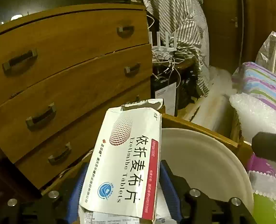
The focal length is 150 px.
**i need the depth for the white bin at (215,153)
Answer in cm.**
23.2 cm.

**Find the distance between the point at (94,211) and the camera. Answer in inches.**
2.9 in.

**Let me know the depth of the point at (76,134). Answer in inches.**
20.9 in.

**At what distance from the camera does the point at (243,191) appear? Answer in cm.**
15.9 cm.

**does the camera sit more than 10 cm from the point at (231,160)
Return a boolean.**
True

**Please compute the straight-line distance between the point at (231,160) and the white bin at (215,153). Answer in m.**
0.036 m.

